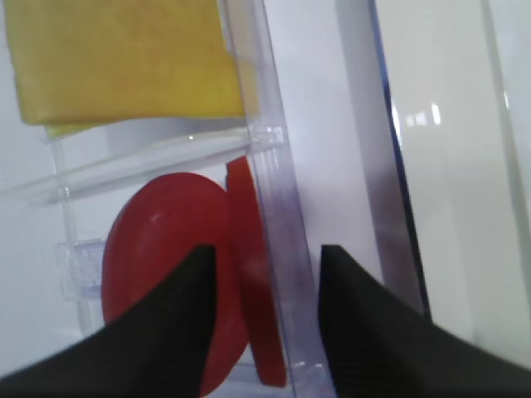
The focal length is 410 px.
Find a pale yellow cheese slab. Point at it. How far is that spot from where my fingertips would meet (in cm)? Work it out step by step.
Where the fingertips would meet: at (269, 273), depth ≈ 12.1 cm
Pale yellow cheese slab: at (124, 59), depth ≈ 15.2 cm
Ahead = object depth − fingertip depth = 15.2 − 12.1 = 3.1 cm
Right of the fingertips ≈ -5.4 cm
Down from the fingertips ≈ -7.3 cm
Total distance = √(ahead² + right² + down²) = √(3.1² + (-5.4)² + (-7.3)²) = 9.6 cm
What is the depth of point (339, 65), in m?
0.171
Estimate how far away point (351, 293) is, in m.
0.088
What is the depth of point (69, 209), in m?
0.279
